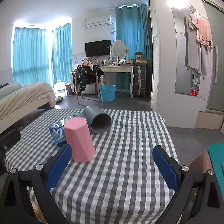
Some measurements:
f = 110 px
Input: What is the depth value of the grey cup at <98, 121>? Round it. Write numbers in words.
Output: Thirty-seven centimetres.
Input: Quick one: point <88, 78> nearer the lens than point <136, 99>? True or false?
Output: True.
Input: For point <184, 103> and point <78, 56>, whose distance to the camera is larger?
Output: Point <78, 56>.
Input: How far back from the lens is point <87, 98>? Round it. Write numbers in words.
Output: Two hundred forty-one centimetres.
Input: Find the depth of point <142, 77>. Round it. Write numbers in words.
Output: Two hundred fifteen centimetres.
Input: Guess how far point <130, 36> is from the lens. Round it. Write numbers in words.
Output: Two hundred seventeen centimetres.
